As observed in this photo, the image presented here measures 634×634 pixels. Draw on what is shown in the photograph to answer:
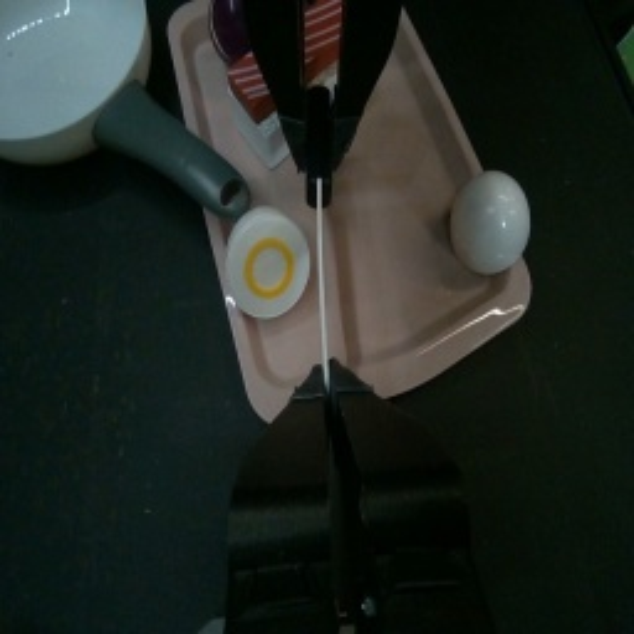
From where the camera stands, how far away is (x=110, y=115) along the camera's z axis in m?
0.227
